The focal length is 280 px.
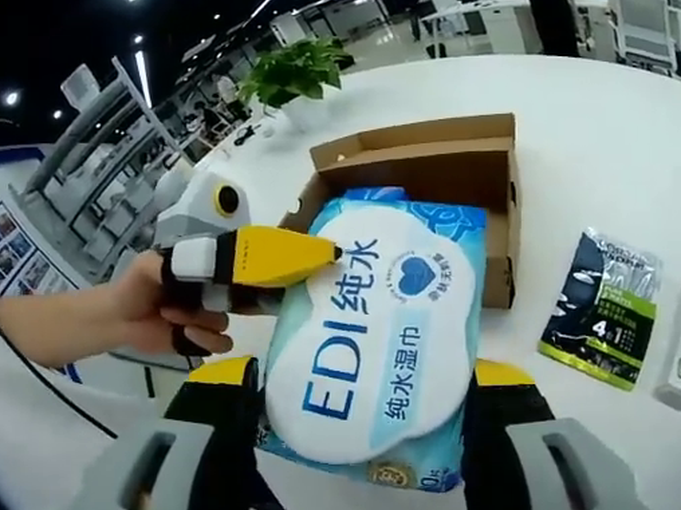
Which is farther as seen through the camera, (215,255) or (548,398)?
(548,398)

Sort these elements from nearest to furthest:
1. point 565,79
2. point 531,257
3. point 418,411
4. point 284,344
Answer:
point 418,411
point 284,344
point 531,257
point 565,79

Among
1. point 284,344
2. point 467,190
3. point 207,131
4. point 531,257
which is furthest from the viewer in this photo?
point 207,131

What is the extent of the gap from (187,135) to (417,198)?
18.874 ft

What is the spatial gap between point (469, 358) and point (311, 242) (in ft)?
0.26

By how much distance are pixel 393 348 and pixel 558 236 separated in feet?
0.97

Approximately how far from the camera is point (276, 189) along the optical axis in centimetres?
68.4

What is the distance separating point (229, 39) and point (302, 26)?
5.166 feet

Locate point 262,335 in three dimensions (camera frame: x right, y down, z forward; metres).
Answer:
(-0.115, 0.119, 0.391)

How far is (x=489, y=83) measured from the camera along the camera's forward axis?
0.56 meters

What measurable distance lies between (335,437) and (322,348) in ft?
0.11

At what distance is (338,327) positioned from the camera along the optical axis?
3.95 inches

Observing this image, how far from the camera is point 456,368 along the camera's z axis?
83 millimetres

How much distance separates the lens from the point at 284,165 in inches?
30.33

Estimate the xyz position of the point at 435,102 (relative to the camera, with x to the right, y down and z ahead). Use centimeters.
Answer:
(23.9, -38.6, 61.2)

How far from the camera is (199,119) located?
181.65 inches

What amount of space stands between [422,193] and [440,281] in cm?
31.0

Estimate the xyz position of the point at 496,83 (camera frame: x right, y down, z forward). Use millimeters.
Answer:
(404, -439, 548)

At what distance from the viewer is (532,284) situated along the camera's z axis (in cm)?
24.8

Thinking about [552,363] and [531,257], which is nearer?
[552,363]

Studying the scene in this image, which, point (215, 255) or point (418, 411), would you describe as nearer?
point (418, 411)

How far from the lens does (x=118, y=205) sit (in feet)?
6.36

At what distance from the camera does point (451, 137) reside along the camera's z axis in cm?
42.7
